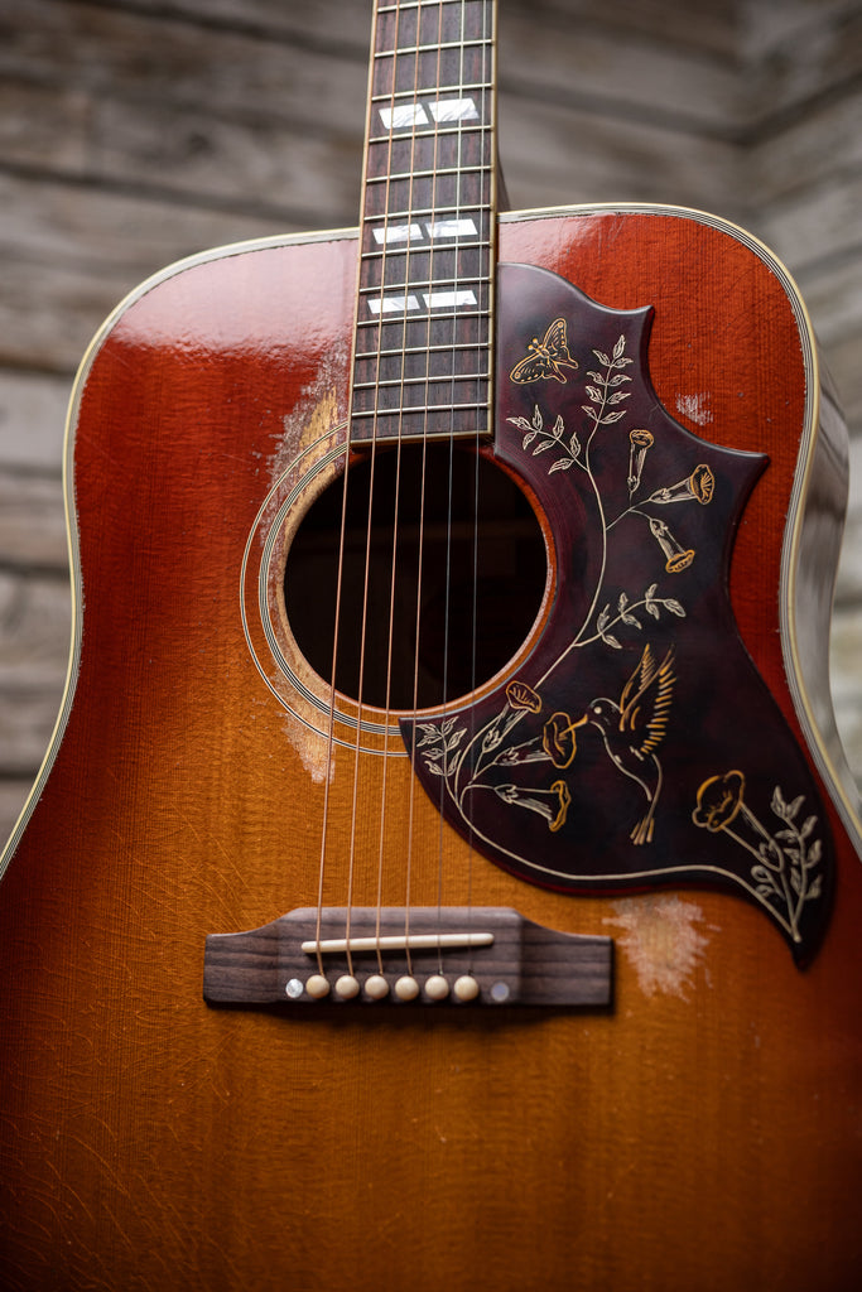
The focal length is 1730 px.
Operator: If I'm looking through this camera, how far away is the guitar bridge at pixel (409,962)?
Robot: 65.3 centimetres
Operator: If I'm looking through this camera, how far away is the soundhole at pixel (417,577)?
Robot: 76.7 centimetres
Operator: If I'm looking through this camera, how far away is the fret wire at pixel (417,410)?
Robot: 72.2 centimetres
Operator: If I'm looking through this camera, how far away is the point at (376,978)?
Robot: 64.8 centimetres
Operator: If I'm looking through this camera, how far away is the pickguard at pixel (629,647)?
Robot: 67.2 centimetres
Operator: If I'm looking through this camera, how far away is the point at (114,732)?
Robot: 71.0 centimetres
